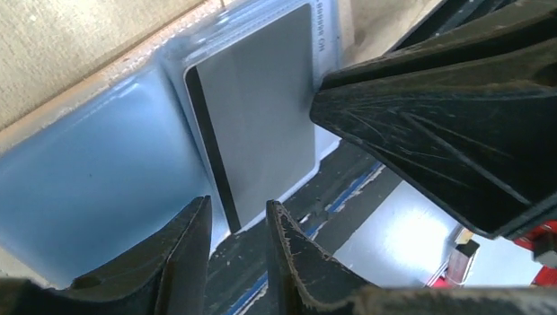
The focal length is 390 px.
Of the spot at pixel column 39, row 3 and the spot at pixel column 406, row 98, the one nearer the lens is the spot at pixel column 39, row 3.
The depth of the spot at pixel column 440, row 140 is 5.3 inches.
The scene depth at the spot at pixel column 163, row 44 is 4.5 inches.
Ranking the spot at pixel column 61, row 19 and the spot at pixel column 549, row 21 by depth, the farther comes out as the spot at pixel column 549, row 21.
From the lens, the spot at pixel column 426, row 204 is about 15.4 inches away.
Taking depth into account, the spot at pixel column 426, row 204 and the spot at pixel column 406, row 98 are 11.4 inches apart.
